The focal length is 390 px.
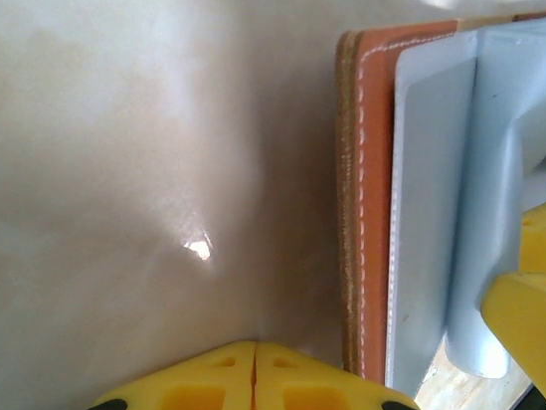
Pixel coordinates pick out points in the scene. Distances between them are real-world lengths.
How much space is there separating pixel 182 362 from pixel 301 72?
2.48 inches

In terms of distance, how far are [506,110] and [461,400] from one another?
16.2 cm

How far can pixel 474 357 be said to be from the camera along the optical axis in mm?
118

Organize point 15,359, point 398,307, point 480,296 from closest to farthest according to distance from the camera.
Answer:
point 15,359
point 398,307
point 480,296

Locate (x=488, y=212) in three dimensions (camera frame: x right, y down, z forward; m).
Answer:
(0.057, 0.002, 0.105)

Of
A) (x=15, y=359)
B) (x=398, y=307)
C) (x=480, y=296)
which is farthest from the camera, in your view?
(x=480, y=296)

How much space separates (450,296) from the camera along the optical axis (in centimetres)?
11.8

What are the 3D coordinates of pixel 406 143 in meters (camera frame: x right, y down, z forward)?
(0.024, -0.011, 0.071)

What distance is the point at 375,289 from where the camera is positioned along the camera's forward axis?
75mm

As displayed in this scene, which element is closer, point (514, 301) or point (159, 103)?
point (159, 103)

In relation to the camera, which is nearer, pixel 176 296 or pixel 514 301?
pixel 176 296

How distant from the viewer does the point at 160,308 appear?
0.072m

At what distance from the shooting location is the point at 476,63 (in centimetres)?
9.5

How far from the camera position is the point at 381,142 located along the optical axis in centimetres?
6.7

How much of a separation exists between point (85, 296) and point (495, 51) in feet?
0.333

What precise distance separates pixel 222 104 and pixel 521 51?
0.071m

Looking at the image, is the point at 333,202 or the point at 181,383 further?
the point at 333,202

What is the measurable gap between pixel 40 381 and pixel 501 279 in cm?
10.9

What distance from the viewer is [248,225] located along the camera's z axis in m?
0.081

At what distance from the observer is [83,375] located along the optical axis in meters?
0.065

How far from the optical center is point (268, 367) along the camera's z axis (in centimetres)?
7.4

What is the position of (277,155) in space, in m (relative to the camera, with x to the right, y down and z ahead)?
(0.001, -0.010, 0.081)

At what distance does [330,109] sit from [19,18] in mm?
60
